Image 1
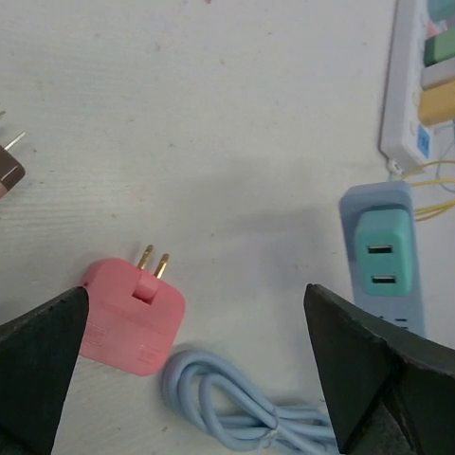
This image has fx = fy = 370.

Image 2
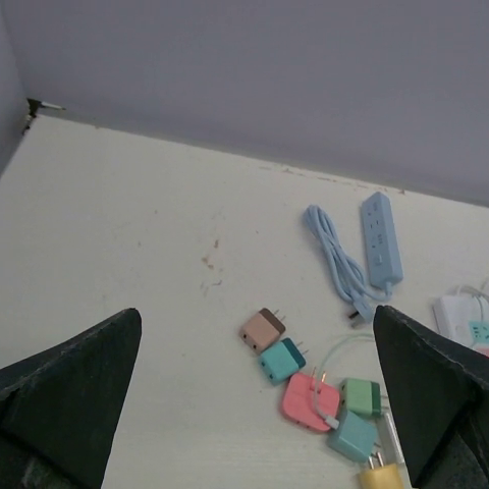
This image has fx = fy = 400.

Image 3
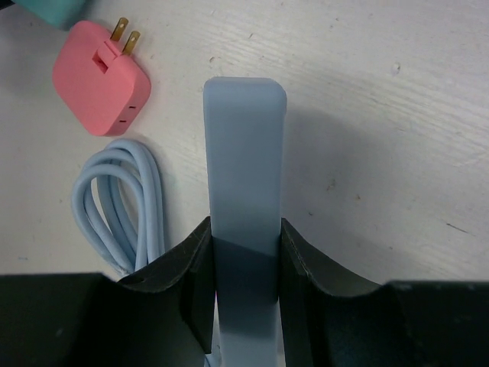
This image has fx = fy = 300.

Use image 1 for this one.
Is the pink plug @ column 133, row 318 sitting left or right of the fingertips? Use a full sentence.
The pink plug @ column 133, row 318 is positioned to the gripper's left.
